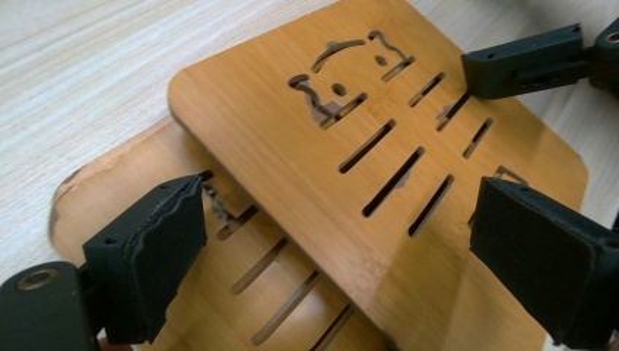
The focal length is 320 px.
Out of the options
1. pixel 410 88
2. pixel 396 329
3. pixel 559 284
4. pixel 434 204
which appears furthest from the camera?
pixel 410 88

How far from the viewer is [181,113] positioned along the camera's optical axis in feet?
0.316

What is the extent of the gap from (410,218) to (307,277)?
0.133ft

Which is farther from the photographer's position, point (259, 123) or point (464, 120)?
point (464, 120)

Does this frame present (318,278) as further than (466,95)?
No

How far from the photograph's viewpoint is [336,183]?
0.345 feet

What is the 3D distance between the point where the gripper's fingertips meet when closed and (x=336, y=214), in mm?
14

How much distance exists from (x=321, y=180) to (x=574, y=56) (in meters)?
0.109

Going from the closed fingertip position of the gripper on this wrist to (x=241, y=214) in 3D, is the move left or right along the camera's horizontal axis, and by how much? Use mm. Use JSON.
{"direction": "left", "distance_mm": 32}

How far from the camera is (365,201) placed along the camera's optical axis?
10.6cm

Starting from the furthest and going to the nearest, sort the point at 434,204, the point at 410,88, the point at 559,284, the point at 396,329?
the point at 410,88, the point at 434,204, the point at 396,329, the point at 559,284

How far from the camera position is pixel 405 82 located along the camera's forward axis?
137mm

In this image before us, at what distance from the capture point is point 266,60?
11.5cm

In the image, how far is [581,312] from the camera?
60 millimetres

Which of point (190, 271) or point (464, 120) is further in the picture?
point (464, 120)

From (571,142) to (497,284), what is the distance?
117 mm

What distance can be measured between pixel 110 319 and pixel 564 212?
9.6 centimetres

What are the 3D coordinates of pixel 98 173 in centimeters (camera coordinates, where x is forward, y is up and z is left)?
(10.2, 0.1, 6.9)

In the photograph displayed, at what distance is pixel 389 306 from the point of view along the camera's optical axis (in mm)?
94

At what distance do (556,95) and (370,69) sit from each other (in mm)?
121

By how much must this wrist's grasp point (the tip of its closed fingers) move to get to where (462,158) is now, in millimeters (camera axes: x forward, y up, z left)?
(15, 14, -52)

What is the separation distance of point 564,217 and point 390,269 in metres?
0.048

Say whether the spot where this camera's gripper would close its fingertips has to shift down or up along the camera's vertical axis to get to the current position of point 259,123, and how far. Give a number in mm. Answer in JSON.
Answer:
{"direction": "up", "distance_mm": 24}

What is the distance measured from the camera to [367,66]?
133 mm

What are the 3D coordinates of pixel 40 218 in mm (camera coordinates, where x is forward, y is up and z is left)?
(100, -14, 85)

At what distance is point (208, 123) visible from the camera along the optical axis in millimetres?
98

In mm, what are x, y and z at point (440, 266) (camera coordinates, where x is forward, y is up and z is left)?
(105, -30, -43)
